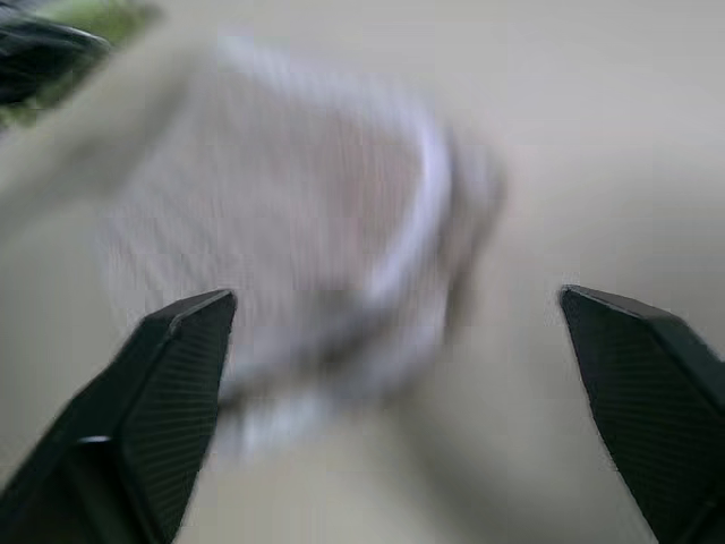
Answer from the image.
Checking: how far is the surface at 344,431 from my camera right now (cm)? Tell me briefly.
Depth: 13.0 cm.
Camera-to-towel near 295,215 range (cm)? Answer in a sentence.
It's about 17.2 cm away.
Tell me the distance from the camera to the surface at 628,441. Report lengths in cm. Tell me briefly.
Somewhere near 7.5 cm.
